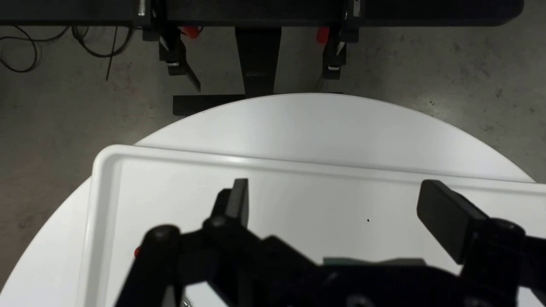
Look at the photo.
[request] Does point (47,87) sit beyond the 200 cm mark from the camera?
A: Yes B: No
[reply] B
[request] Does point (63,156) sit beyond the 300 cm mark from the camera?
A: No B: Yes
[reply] A
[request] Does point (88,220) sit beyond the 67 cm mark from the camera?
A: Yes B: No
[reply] B
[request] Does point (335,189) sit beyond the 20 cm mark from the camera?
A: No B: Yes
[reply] B
